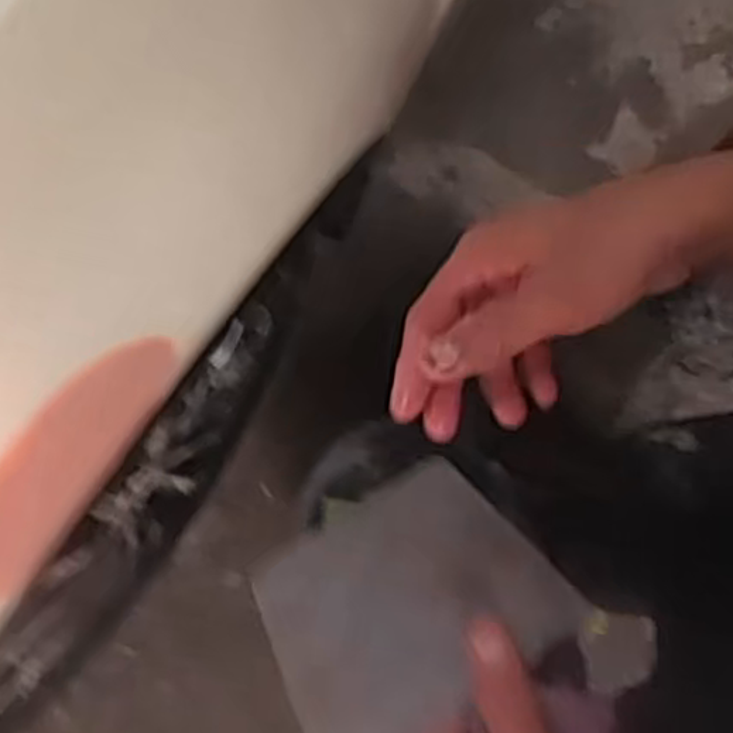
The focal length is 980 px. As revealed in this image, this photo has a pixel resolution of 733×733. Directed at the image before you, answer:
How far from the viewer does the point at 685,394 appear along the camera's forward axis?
1.366 meters

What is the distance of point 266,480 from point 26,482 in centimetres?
84.0

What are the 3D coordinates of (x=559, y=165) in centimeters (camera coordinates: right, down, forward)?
(29.1, -30.6, 151.6)

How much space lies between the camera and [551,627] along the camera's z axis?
0.472 meters

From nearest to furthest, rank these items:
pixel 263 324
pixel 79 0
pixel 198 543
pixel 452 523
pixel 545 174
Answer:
pixel 452 523, pixel 79 0, pixel 263 324, pixel 198 543, pixel 545 174

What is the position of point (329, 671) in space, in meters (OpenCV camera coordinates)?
(-0.018, 0.136, 0.468)

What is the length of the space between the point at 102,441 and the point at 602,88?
118.7cm

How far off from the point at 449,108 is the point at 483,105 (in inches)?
2.11

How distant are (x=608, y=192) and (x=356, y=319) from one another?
92.6 centimetres

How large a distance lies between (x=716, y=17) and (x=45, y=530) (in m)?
1.467

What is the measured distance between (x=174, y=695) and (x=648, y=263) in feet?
3.448

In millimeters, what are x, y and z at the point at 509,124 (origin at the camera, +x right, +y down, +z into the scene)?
(219, -374, 1526)

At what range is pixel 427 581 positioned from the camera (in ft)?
1.601

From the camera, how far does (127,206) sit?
653mm

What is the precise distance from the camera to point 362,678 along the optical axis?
467mm

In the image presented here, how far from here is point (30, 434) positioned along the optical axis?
545 mm

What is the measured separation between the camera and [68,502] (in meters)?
0.589

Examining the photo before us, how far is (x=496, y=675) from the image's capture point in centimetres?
45.7

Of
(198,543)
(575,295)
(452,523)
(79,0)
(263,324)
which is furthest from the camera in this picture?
(198,543)

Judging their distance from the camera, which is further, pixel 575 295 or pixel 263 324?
pixel 263 324

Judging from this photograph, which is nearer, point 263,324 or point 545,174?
point 263,324

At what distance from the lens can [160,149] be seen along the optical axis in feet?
2.103

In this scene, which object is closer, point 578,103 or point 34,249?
point 34,249
